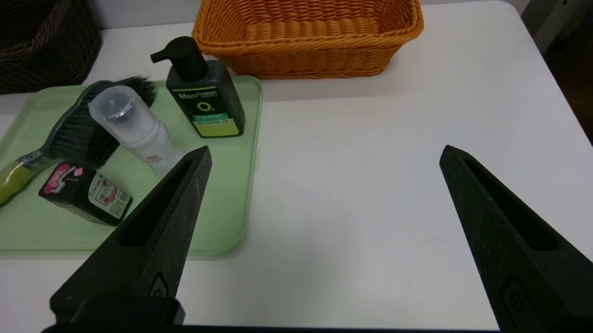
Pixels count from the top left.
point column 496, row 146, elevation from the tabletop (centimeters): 0.0
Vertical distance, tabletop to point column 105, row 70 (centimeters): 0.0
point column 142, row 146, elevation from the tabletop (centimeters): 11.2
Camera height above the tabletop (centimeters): 32.1
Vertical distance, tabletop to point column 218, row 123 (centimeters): 3.5
